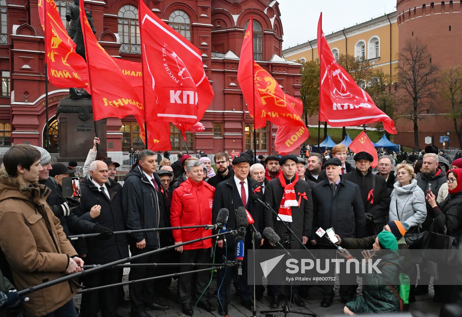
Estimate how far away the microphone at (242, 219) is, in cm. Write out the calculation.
Edge pixels: (241, 206), (244, 236)
Physical size across the view ≈ 33.0 cm
Size in pixels = √((244 − 241)² + (236 − 206)²) = 30 px
Focal length ≈ 390 px
Depth = focal length × physical size / size in pixels = 390 × 33.0 / 30 = 429.0 cm
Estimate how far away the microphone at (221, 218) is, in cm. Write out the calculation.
Edge pixels: (225, 208), (218, 229)
Physical size across the view ≈ 23.9 cm
Size in pixels = √((225 − 218)² + (229 − 208)²) = 22 px
Depth = focal length × physical size / size in pixels = 390 × 23.9 / 22 = 423.7 cm
